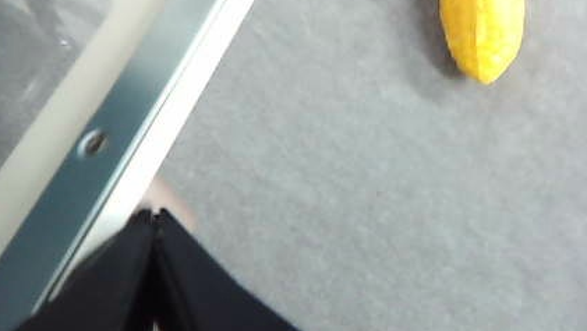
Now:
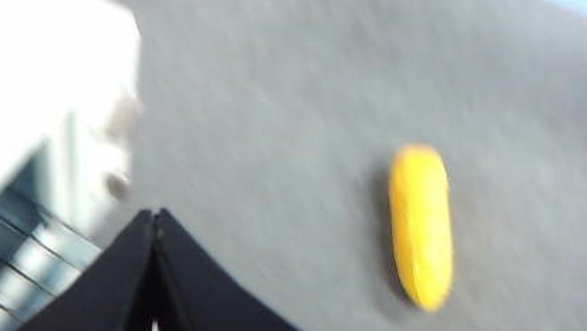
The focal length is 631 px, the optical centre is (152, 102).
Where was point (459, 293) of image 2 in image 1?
[515, 68]
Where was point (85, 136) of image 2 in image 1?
out of view
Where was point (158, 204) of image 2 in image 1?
out of view
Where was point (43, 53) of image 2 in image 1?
out of view
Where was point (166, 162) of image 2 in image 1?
out of view
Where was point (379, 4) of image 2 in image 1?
out of view
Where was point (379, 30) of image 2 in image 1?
out of view
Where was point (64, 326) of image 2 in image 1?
on the gripper
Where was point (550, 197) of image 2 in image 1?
out of view
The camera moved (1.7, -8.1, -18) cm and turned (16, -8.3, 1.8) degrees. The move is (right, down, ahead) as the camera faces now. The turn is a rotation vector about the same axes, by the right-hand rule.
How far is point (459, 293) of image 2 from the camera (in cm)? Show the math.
Match in image 1: (515, 68)
Lens distortion: small
Without the rotation = (515, 68) rotated by (-16, 8.3, -1.8) degrees = (661, 238)
Parallax in x = 661 − 459 = 202 px
Pixels from centre = 661 − 152 = 509 px
Depth = (focal length × move right − pixels from centre × move ahead) ÷ parallax = (631 × 1.7 − 509 × (-18)) ÷ 202 = (1072.7 − (-9162)) ÷ 202 = 10234.7 ÷ 202 = 50.7 cm
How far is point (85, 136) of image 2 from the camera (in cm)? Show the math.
Match in image 1: out of view, so can't triangulate
Estimated depth ≈ 38.9 cm
